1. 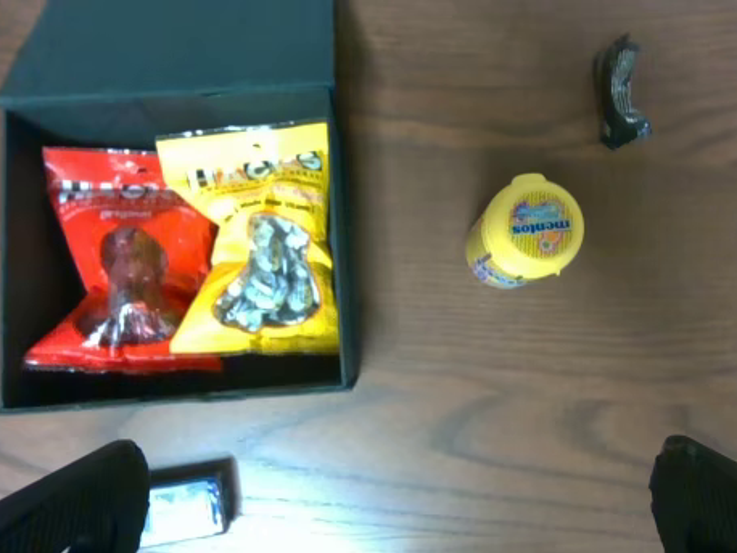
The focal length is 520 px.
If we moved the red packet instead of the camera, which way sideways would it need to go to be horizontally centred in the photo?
right
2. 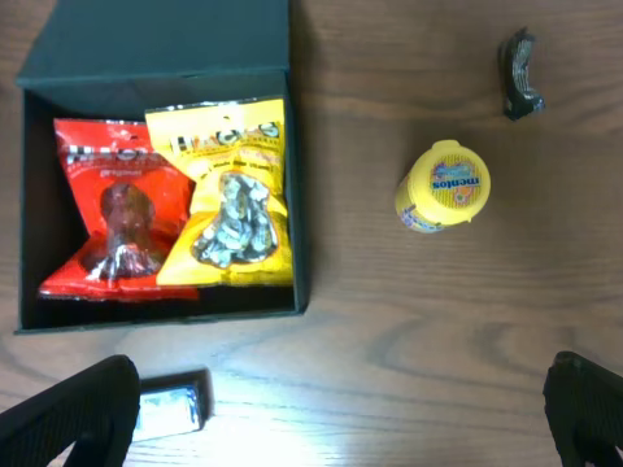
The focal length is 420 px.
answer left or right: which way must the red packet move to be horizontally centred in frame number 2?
right
